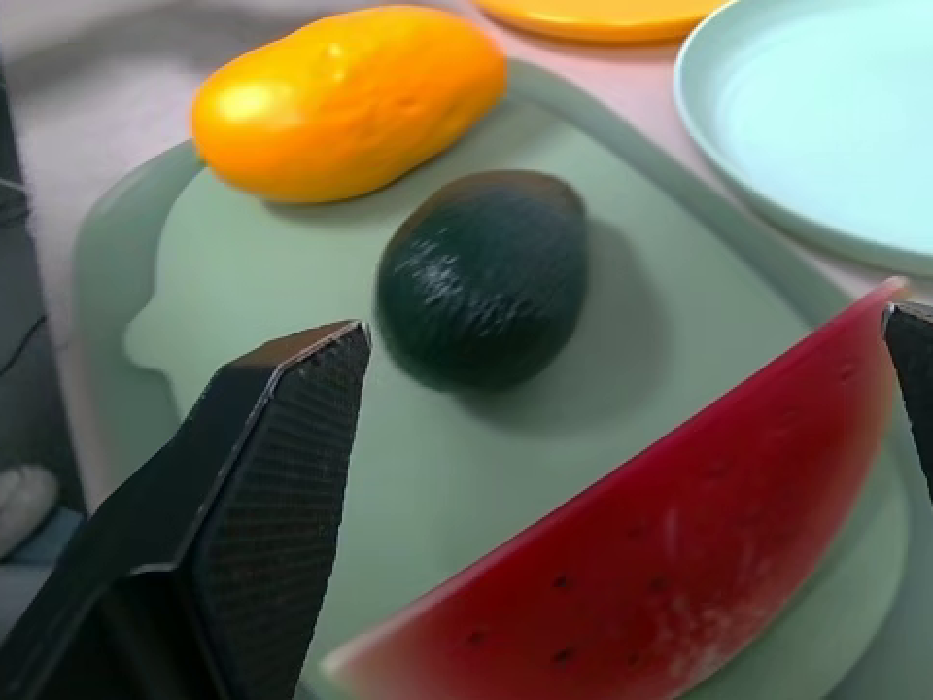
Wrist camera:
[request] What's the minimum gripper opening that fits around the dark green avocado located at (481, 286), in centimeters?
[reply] 5.5 cm.
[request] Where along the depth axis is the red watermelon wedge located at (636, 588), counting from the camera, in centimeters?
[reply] 11.9 cm.
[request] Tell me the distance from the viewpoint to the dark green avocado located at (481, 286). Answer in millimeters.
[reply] 191 mm.
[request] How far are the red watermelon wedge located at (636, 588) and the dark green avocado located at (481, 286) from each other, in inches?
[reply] 3.6 in.
